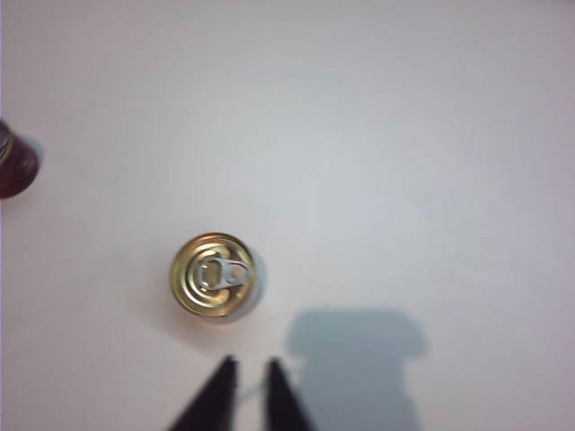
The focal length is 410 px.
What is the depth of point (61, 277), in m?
0.303
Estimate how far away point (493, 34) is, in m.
0.392
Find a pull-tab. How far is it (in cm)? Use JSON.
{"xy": [234, 271], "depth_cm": 26.6}
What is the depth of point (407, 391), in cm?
26.8
